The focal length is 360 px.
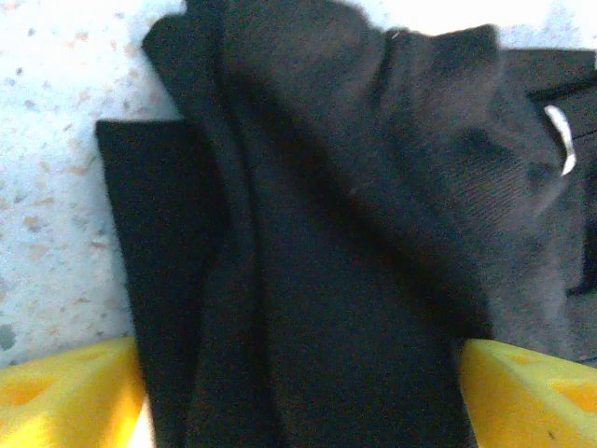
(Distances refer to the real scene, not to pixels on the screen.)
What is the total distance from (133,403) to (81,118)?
0.069 m

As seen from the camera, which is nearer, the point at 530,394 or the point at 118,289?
the point at 530,394

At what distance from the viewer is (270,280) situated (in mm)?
90

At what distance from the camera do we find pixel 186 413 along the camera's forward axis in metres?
0.088

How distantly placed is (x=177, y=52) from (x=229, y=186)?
3.6 centimetres

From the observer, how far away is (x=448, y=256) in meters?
0.093

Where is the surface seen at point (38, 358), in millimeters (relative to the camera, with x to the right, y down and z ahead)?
(-59, 31, 82)

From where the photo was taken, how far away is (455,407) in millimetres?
93

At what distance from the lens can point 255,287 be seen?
90mm

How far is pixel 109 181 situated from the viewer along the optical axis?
0.085 meters

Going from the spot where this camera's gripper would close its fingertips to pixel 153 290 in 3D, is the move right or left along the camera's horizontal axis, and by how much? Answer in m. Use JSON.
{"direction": "left", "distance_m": 0.037}

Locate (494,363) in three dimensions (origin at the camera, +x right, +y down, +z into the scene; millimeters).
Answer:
(42, 30, 77)

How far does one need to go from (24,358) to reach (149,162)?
0.171 feet

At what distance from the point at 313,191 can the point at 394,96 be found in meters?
0.036

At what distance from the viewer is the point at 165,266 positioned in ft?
0.294

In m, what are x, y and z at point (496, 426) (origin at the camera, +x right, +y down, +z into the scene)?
(0.042, 0.043, 0.077)

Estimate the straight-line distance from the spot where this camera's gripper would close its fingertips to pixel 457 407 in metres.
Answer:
0.042

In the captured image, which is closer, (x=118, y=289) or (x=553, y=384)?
(x=553, y=384)

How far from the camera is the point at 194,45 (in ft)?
0.299

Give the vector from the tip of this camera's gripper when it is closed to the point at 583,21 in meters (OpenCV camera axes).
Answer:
(0.175, -0.159, 0.130)

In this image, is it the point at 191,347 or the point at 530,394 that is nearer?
the point at 530,394

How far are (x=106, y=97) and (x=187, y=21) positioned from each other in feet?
0.092

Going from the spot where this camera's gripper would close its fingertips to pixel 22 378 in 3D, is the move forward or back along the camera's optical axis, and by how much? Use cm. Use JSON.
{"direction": "back", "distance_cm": 2.3}

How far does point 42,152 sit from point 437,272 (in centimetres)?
9.8

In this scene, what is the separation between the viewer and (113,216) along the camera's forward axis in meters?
0.086
